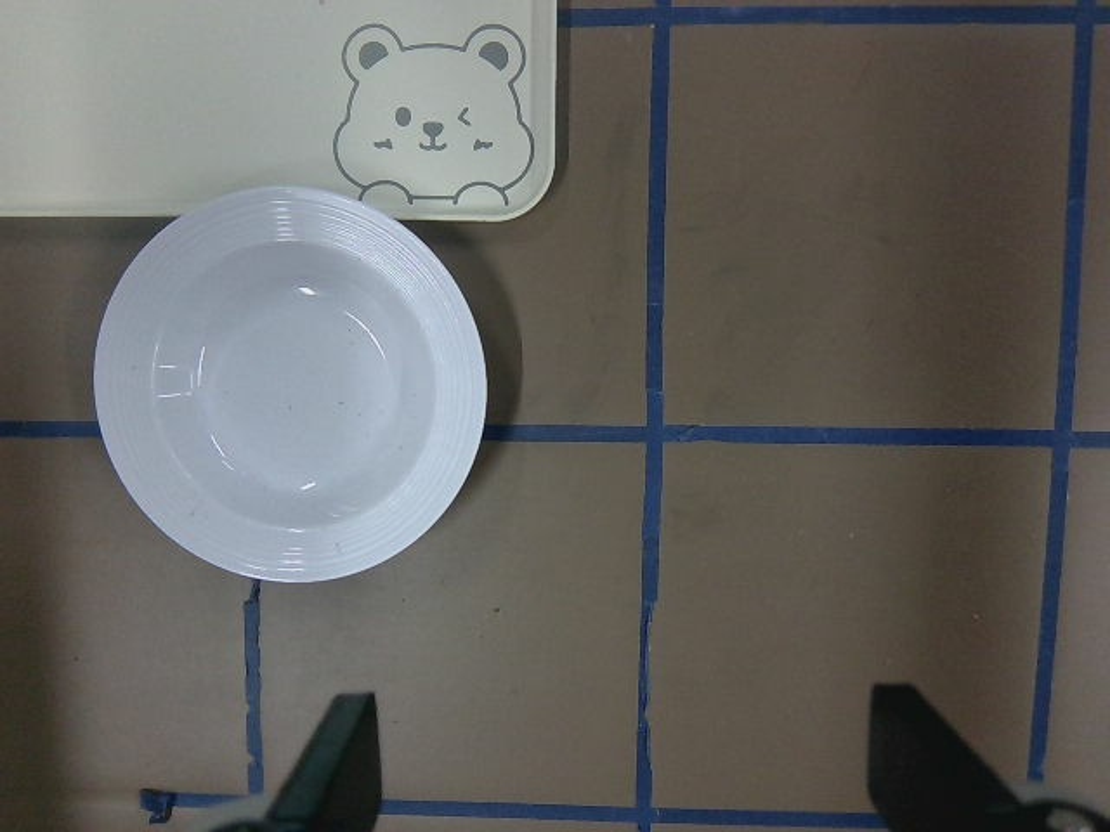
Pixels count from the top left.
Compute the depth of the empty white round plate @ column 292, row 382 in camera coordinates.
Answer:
18.8 in or so.
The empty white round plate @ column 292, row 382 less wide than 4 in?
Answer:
No.
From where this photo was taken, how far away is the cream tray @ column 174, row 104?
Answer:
Roughly 18.4 in.
